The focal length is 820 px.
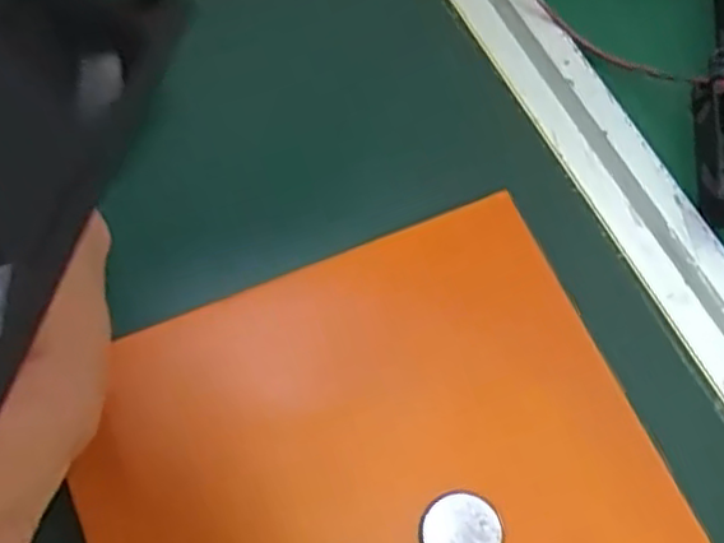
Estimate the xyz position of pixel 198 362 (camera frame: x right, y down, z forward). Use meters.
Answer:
(-0.062, 0.035, 0.312)

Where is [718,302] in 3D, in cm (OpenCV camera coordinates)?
(15.4, 1.4, 34.5)

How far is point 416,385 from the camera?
12.09 inches

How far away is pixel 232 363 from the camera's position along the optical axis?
313 millimetres

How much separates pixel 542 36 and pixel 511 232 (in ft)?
0.416

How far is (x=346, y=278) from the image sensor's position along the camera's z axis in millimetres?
327

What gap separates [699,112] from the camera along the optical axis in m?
0.383

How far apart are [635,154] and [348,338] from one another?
0.537ft

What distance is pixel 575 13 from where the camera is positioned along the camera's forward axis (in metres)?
0.431

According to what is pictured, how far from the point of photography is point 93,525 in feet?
0.926

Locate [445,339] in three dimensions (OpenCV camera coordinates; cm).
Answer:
(3.3, 2.7, 31.5)

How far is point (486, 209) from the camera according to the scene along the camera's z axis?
0.340 metres

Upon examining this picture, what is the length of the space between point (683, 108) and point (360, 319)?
19.3 cm

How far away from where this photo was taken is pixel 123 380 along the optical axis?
0.306 m

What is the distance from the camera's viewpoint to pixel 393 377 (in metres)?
0.308
